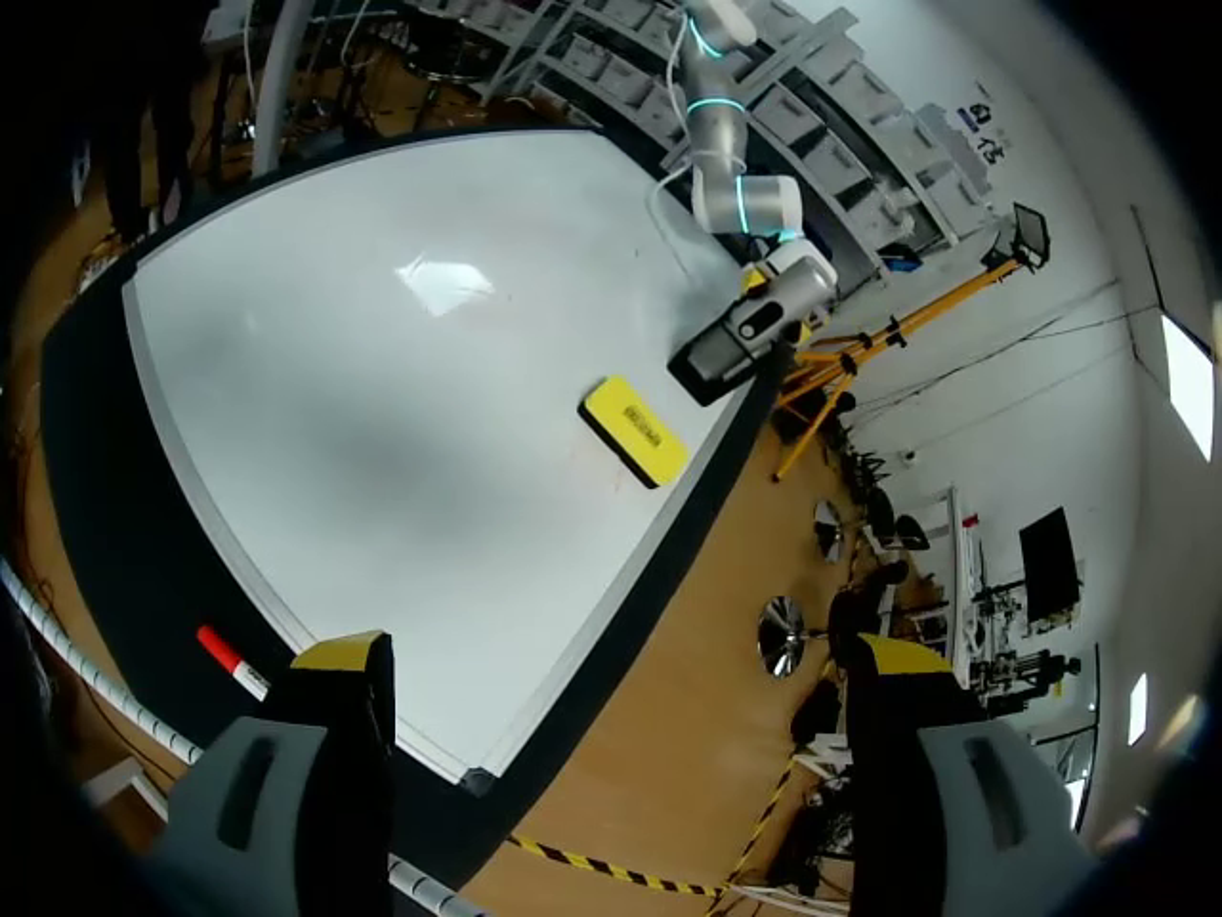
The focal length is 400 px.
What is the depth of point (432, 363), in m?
0.303
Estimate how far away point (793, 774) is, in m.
1.358
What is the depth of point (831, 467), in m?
2.384
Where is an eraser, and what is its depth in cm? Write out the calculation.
Location: (634, 430)
Edges: (594, 387), (676, 478)
Apparent size = √((676 - 594)² + (478 - 387)²) = 122 px
Actual size ≈ 11.4 cm
Depth = focal length × actual size / apparent size = 400 × 11.4 / 122 = 37.4 cm
